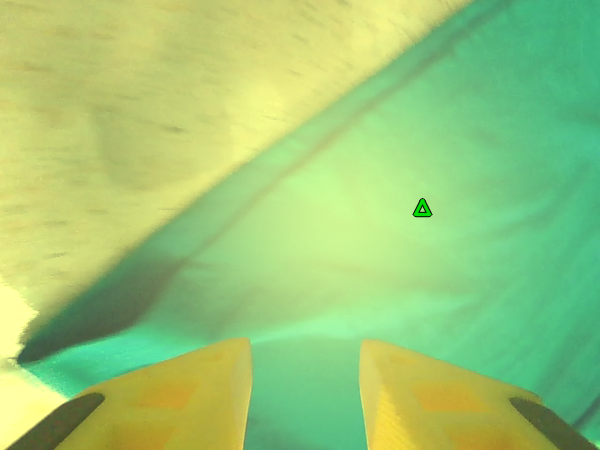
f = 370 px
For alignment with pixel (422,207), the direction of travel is right.
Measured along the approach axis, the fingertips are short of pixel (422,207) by 4.2 inches.
